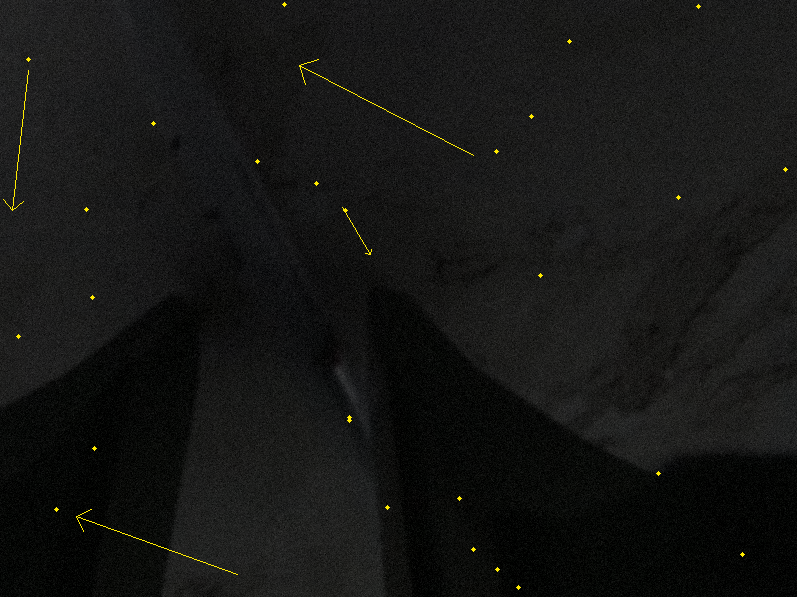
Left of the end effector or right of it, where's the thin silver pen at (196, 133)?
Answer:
left
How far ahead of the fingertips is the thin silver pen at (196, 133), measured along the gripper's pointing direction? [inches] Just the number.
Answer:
0.6
